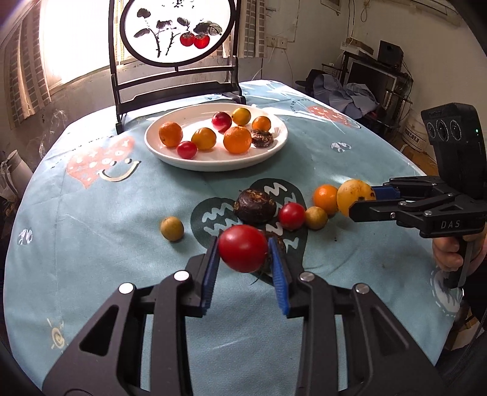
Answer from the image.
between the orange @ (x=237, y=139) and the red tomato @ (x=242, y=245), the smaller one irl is the red tomato.
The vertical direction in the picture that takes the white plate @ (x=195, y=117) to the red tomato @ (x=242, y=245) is down.
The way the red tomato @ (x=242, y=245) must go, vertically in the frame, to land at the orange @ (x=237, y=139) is up.
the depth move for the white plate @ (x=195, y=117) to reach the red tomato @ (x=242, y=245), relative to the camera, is closer
